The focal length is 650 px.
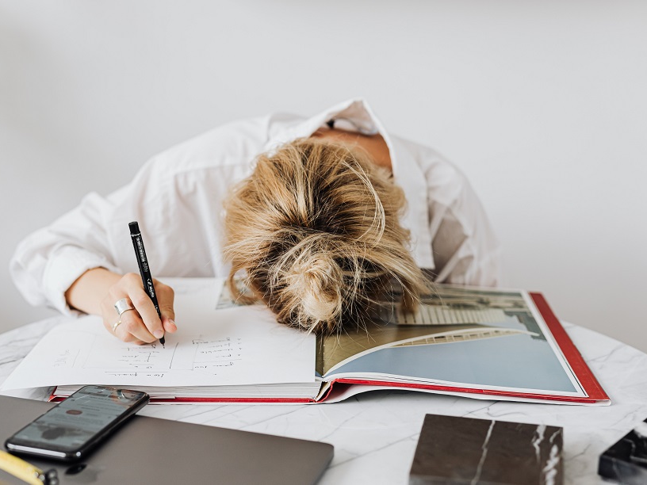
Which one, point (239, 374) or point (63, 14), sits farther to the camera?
point (63, 14)

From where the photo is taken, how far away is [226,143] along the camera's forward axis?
1.16 meters

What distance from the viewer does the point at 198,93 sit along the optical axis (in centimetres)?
158

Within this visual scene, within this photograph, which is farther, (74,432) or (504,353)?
(504,353)

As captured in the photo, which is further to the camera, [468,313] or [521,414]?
[468,313]

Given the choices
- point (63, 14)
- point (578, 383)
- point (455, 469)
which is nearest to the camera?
point (455, 469)

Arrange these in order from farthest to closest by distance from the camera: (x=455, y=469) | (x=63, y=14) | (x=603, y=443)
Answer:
(x=63, y=14) → (x=603, y=443) → (x=455, y=469)

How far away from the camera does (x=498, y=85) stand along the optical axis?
1.57m

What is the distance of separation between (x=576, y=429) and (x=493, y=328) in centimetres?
24

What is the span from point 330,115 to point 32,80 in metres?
0.80

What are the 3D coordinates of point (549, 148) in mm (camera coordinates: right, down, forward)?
(546, -227, 1599)

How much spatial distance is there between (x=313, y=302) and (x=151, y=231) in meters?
0.49

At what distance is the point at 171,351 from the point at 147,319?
47 mm

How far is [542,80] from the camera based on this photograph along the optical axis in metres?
1.56

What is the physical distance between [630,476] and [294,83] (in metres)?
1.25

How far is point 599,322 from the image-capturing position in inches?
68.2

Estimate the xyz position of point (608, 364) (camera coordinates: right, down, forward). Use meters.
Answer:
(0.34, 0.15, 0.79)

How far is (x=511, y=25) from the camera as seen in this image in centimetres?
152

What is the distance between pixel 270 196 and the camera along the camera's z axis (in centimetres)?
82

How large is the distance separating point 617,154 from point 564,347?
0.92 metres

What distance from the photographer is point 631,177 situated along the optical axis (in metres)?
1.59

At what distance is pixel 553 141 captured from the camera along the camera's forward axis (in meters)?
1.59

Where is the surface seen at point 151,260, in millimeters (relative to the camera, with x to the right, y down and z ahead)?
(-302, 31, 1143)
